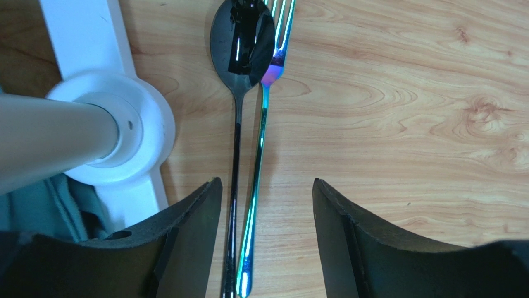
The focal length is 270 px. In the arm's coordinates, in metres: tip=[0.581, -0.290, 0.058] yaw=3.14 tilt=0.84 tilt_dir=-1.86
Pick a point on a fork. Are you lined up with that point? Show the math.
Fork: at (245, 272)
Spot straight below the gripper: (251, 175)
Offset right in the image ≈ -0.004 m
Offset up in the image ≈ -0.071 m
Image right, in the arm's axes = (cos(yaw), sin(yaw)) = (cos(3.14), sin(3.14)) = (-1.000, 0.002)
Image up, in the arm's axes = (-sin(yaw), cos(yaw)) = (-0.002, -1.000)
Move = offset right × image right + offset up × image up = -0.004 × (-1.000, 0.002) + (-0.071) × (-0.002, -1.000) = (0.004, 0.071) m
Goal = tip + move = (0.581, -0.290) + (0.004, 0.071) = (0.585, -0.219) m
Distance to move = √(0.004² + 0.071²) = 0.071 m
Lined up (within 0.02 m)? 0.071 ≥ 0.02, so no
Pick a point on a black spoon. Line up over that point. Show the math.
Black spoon: at (243, 29)
Spot straight below the gripper: (251, 175)
Offset right in the image ≈ -0.011 m
Offset up in the image ≈ 0.089 m
Image right, in the arm's axes = (cos(yaw), sin(yaw)) = (cos(3.14), sin(3.14)) = (-1.000, 0.002)
Image up, in the arm's axes = (-sin(yaw), cos(yaw)) = (-0.002, -1.000)
Move = offset right × image right + offset up × image up = -0.011 × (-1.000, 0.002) + 0.089 × (-0.002, -1.000) = (0.011, -0.089) m
Goal = tip + move = (0.581, -0.290) + (0.011, -0.089) = (0.592, -0.379) m
Distance to move = √(0.011² + (-0.089)²) = 0.090 m
Already lined up (within 0.02 m)? 0.090 ≥ 0.02, so no
